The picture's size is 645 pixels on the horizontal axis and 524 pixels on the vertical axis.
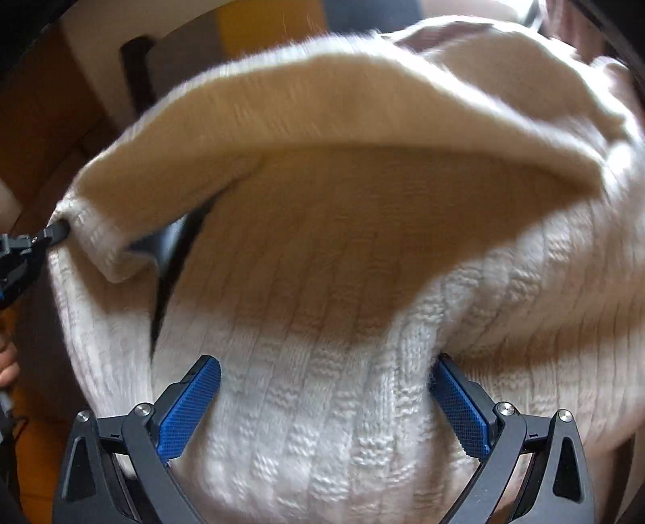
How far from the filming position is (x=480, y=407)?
0.211 feet

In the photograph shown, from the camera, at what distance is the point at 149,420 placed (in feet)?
0.184

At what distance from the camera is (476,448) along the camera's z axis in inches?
2.18

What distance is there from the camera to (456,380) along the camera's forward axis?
83mm

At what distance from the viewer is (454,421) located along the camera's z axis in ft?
0.248

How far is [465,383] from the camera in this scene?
0.261 ft

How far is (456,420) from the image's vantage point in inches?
2.92

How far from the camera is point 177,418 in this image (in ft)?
0.216
